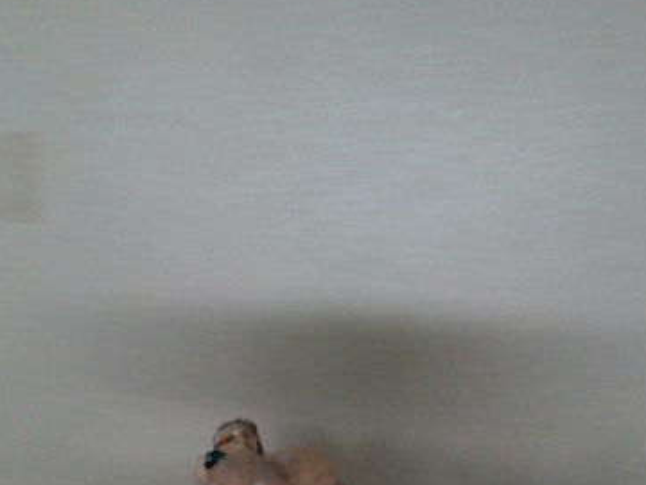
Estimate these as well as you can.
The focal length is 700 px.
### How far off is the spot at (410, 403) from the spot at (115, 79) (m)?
That's roughly 0.141 m.

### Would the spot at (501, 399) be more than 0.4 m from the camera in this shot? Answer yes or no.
no

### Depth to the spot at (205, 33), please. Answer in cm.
It's about 22.9 cm away.

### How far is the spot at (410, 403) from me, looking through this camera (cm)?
Maybe 22.4 cm.

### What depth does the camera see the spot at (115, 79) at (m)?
The depth is 0.231 m.

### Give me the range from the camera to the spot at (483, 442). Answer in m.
It's 0.222 m away.

